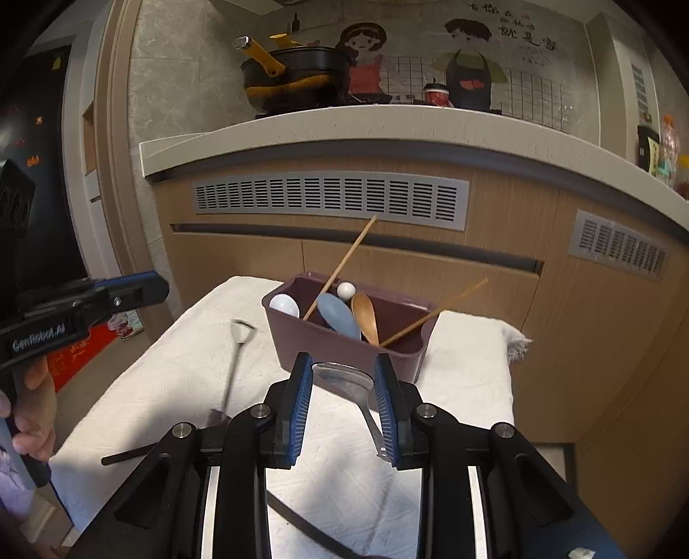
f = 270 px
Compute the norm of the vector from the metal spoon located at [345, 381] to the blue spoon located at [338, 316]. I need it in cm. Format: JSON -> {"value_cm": 14.5}
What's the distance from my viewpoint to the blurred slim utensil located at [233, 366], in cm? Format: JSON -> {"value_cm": 34.6}
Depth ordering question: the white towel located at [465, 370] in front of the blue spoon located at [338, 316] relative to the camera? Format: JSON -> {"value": false}
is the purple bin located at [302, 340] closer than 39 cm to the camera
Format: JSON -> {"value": true}
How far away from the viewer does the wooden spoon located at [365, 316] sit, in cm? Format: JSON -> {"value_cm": 29.9}
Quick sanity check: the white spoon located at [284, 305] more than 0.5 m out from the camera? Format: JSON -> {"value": false}
